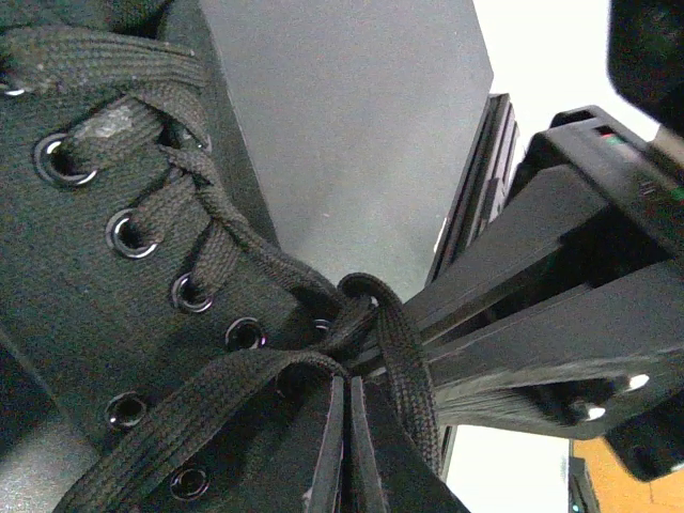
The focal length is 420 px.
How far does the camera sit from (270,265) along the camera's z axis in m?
0.10

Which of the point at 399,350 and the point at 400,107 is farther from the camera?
the point at 400,107

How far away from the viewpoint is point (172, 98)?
0.09 m

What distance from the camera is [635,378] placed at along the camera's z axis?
8.8cm

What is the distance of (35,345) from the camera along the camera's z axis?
0.07m

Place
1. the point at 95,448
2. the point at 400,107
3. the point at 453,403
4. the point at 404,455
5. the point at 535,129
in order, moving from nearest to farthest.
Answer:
the point at 404,455, the point at 95,448, the point at 453,403, the point at 400,107, the point at 535,129

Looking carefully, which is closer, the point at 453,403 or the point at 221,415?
the point at 221,415

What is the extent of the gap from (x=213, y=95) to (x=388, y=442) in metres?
0.09

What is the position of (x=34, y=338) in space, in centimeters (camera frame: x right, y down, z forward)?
(-5.4, 1.4, 7.3)

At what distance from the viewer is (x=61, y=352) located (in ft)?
0.25

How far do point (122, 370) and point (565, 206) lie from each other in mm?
105

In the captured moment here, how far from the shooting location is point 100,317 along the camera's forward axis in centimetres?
7.7

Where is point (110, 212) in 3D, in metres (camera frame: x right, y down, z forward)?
(-0.043, -0.009, 0.078)

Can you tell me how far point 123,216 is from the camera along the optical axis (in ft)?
0.26

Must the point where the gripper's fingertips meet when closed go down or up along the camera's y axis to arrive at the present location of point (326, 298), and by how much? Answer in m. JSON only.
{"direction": "up", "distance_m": 0.024}

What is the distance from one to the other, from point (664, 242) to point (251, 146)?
14.1cm

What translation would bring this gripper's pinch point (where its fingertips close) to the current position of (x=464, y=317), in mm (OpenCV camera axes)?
(29, -19, 8)

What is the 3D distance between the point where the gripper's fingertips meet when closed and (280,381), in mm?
16

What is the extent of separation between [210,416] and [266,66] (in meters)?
0.15

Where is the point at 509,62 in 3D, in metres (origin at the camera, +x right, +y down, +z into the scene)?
(0.224, -0.266, 0.563)

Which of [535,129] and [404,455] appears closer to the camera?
[404,455]

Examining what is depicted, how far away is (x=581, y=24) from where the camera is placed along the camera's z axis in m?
0.51

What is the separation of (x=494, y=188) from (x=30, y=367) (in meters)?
0.43

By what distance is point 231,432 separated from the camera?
3.54 inches

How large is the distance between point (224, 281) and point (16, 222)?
1.48 inches

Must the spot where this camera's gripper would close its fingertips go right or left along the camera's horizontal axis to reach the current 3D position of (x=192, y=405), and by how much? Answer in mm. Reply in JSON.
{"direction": "left", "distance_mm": 30}

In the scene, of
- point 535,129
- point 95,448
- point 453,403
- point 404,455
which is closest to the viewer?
point 404,455
